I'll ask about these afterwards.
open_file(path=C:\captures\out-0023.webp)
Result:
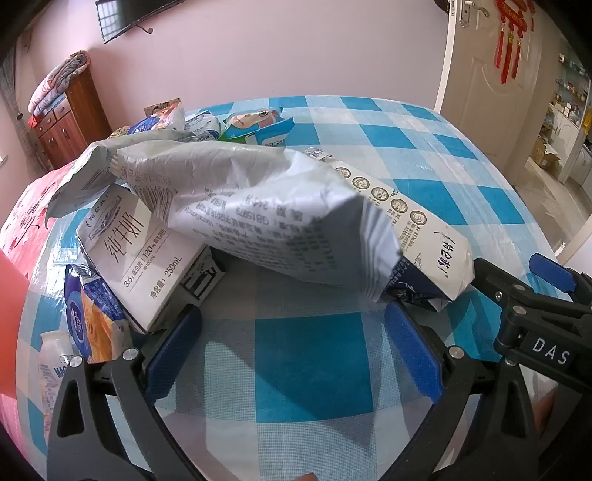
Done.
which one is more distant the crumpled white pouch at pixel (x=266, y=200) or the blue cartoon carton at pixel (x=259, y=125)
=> The blue cartoon carton
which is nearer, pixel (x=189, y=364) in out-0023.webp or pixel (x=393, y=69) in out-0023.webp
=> Pixel (x=189, y=364) in out-0023.webp
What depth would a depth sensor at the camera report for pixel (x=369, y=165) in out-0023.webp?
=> 19.1 cm
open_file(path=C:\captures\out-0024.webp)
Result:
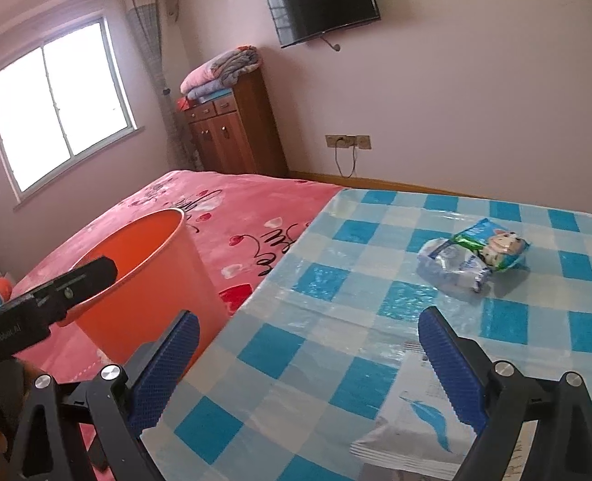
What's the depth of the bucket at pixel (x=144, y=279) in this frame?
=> 24.1 cm
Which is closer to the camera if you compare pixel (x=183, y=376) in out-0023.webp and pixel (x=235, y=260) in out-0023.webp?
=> Pixel (x=183, y=376) in out-0023.webp
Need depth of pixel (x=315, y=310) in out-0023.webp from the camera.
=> 11.6 cm
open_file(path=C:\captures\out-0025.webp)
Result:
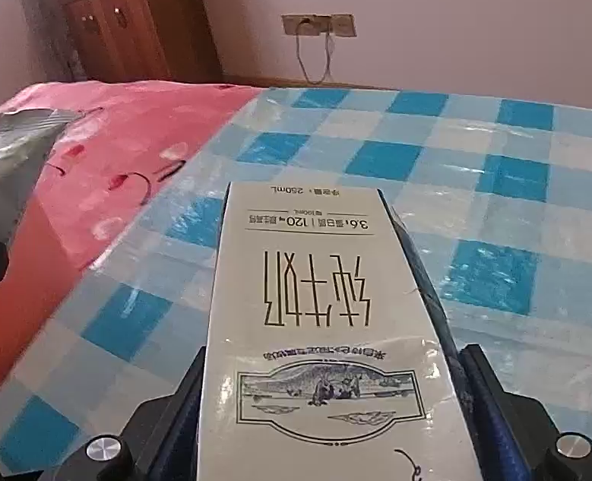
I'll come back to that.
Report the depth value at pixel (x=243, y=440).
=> 8.3 cm
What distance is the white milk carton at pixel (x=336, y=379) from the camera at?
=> 9.2 cm
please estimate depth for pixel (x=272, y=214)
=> 14.0 cm
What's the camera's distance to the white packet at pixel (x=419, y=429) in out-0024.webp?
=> 13.2 cm
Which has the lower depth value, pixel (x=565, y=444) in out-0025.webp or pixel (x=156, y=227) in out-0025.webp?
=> Pixel (x=565, y=444) in out-0025.webp
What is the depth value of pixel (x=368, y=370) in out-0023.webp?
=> 9.6 cm
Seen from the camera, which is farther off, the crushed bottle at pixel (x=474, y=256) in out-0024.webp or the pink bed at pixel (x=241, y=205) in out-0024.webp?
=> The pink bed
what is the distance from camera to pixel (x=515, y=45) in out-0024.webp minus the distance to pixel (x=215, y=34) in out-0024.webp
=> -118.7 cm
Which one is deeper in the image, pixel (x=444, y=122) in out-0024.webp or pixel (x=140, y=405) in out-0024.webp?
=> Pixel (x=444, y=122) in out-0024.webp
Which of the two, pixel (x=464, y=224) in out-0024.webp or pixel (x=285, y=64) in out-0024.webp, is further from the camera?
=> Pixel (x=285, y=64) in out-0024.webp
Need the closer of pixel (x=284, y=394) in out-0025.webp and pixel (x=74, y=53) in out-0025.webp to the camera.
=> Pixel (x=284, y=394) in out-0025.webp
